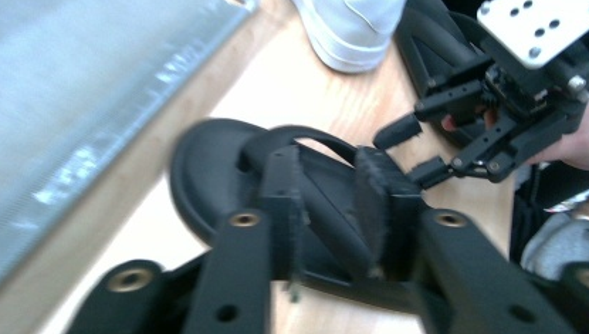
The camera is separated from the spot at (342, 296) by 23.6 centimeters.
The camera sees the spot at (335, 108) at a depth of 33.2 centimeters.
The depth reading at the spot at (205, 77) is 30.6 centimeters.
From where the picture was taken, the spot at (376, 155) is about 10.4 centimeters away.
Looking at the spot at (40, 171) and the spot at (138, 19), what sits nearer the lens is the spot at (40, 171).
